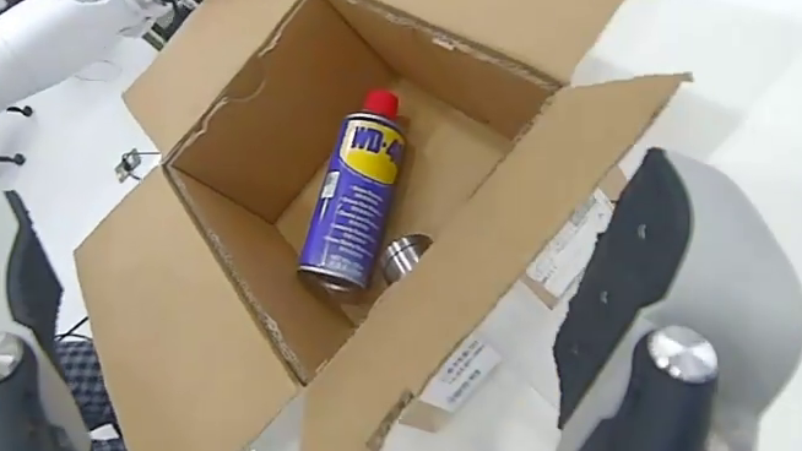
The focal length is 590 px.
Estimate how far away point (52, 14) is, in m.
0.62
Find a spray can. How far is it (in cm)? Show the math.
Pixel: (353, 202)
Edges: (328, 287), (390, 92)
Size in the image = sqrt((390 - 328)**2 + (287 - 92)**2) = 205 px
Physical size ~ 19.8 cm
Distance from the camera = focal length * physical size / size in the image = 590 * 19.8 / 205 = 57.0 cm
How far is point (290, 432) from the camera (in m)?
0.53
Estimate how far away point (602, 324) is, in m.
0.09
